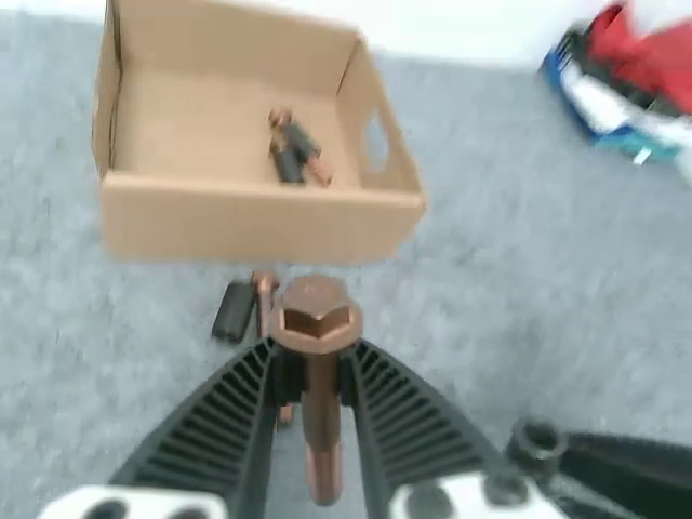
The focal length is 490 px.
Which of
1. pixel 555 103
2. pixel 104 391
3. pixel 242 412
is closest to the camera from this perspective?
pixel 242 412

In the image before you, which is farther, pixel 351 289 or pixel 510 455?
pixel 351 289

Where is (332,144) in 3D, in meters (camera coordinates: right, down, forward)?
(-0.010, -0.098, 0.416)

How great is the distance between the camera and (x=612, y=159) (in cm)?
57.9

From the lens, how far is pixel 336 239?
1.049 ft

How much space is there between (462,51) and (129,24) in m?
0.374

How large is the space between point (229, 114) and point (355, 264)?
0.161 metres

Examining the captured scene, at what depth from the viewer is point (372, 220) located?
31.1cm

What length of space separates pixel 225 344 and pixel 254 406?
190 millimetres

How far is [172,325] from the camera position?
0.918 ft

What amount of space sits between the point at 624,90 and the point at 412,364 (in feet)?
1.457

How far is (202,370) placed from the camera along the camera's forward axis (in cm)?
27.1

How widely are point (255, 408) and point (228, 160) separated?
291mm

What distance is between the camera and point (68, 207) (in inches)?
11.82

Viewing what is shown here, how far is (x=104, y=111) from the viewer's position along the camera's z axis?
0.955 feet

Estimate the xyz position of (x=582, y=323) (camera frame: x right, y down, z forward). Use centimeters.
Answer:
(19.4, 5.2, 39.9)

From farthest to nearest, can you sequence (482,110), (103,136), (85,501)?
(482,110) → (103,136) → (85,501)

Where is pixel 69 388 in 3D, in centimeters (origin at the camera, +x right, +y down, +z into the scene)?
(-13.6, 6.4, 24.3)

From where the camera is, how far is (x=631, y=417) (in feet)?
1.183

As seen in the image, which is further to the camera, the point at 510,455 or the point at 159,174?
the point at 159,174

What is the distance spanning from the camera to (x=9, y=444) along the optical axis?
0.221 m

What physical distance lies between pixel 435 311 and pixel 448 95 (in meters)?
0.283

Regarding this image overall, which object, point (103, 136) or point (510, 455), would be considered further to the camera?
point (103, 136)
